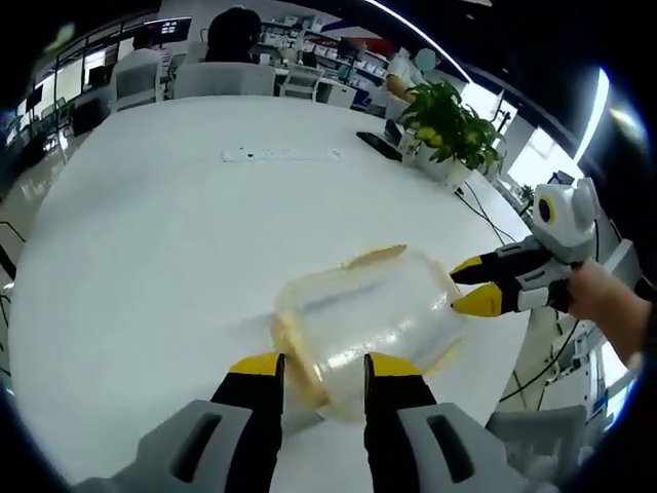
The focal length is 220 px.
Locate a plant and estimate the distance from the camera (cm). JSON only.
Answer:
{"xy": [450, 113], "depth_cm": 46.8}

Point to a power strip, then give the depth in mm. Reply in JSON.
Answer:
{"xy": [282, 155], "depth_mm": 399}

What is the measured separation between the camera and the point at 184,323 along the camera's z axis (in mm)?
163

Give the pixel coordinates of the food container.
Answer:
[364,324]

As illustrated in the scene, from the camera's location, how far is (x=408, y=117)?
0.604m

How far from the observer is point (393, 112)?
1.123 meters

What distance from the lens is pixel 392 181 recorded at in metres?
0.488

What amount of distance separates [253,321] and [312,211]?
0.608 feet

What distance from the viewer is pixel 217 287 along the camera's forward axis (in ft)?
0.647

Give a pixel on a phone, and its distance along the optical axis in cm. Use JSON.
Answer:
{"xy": [378, 145], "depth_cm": 62.5}

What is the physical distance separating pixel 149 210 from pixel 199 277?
14.1 centimetres

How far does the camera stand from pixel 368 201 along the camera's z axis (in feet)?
1.262

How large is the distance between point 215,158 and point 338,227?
0.846 feet

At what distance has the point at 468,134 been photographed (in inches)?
18.37

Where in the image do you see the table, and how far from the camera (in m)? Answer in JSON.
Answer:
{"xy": [154, 257], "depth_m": 0.187}

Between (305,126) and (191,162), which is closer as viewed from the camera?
(191,162)

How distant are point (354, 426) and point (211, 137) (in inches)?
21.61

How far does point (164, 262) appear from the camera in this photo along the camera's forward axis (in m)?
0.189

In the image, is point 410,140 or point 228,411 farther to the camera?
point 410,140

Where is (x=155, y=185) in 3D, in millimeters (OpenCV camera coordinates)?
(-264, -108, 248)

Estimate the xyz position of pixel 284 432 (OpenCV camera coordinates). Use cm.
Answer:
(-3.4, 14.8, 13.3)

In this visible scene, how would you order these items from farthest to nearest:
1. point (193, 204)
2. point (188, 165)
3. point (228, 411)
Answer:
point (188, 165) > point (193, 204) > point (228, 411)
